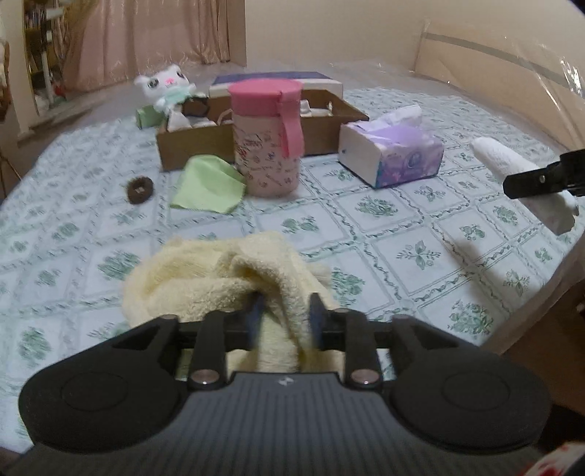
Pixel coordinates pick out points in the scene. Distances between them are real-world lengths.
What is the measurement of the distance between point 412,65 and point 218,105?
1.768 m

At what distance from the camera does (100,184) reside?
0.373 metres

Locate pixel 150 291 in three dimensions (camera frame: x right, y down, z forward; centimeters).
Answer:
(-9.1, 4.0, 16.6)

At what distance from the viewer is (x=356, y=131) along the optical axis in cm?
35.1

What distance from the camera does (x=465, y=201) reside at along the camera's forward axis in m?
0.332

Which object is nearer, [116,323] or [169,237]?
[116,323]

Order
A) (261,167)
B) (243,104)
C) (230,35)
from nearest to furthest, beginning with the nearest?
(243,104)
(261,167)
(230,35)

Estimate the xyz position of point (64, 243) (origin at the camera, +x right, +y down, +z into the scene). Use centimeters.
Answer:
(-28.4, 1.4, 26.7)

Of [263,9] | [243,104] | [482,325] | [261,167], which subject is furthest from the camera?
[263,9]

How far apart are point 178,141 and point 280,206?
0.620ft

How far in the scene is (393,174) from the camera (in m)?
0.345

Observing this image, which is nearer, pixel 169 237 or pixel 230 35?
pixel 169 237

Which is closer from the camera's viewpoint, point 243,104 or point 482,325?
point 482,325

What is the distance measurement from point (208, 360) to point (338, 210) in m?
0.273

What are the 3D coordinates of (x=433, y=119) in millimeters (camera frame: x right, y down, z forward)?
(401, -304, 614)

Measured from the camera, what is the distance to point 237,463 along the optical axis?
35 mm

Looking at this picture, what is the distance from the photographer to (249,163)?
0.325 metres

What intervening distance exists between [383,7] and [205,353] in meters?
2.002

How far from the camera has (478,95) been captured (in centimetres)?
118.2

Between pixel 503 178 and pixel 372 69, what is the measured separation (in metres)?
1.470

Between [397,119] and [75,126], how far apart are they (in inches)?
37.94

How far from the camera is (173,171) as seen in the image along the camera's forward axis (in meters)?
0.396

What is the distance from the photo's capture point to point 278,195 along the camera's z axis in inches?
13.70
